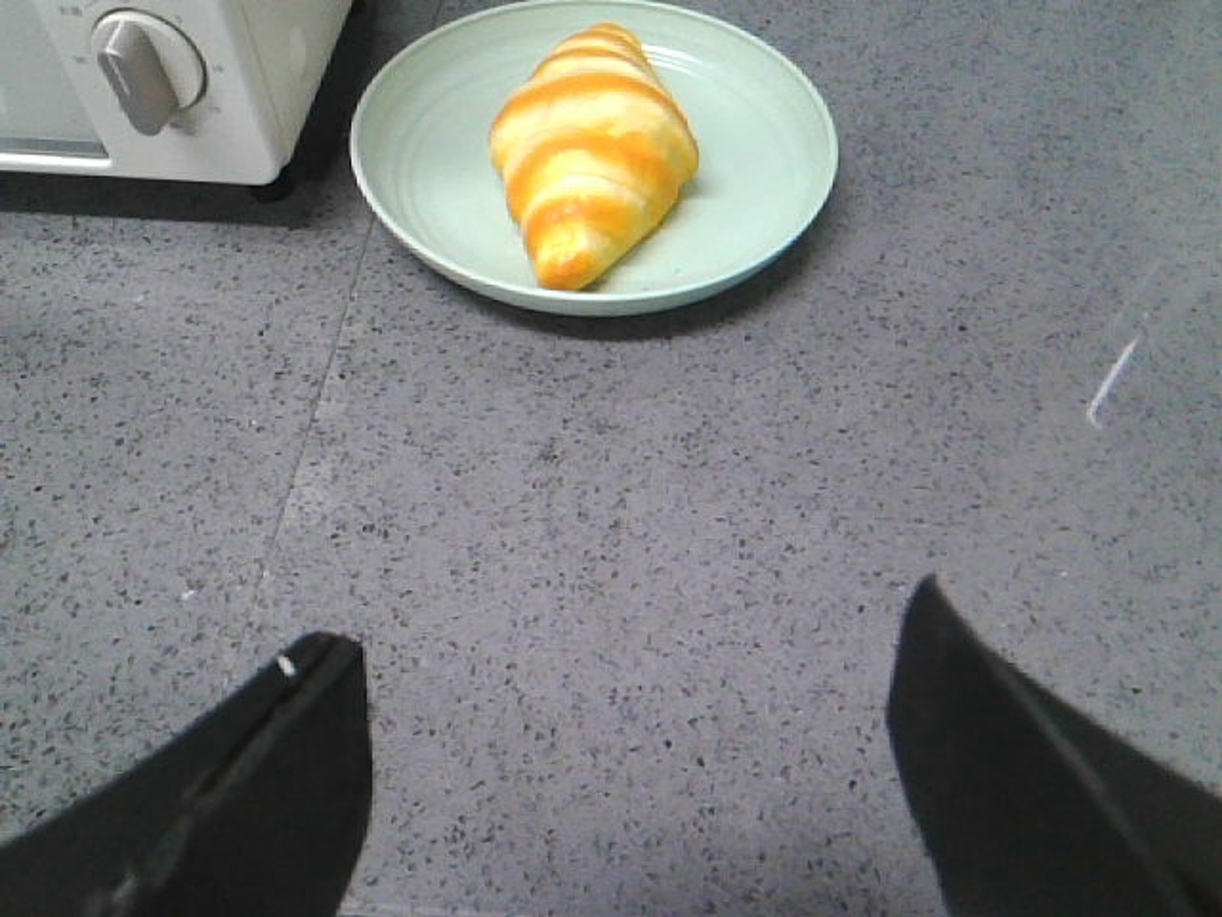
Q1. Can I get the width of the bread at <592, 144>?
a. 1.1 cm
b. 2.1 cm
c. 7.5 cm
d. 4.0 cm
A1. c

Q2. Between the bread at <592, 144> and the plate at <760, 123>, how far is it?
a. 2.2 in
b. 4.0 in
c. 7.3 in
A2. b

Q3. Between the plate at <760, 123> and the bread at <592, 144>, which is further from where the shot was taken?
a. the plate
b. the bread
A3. a

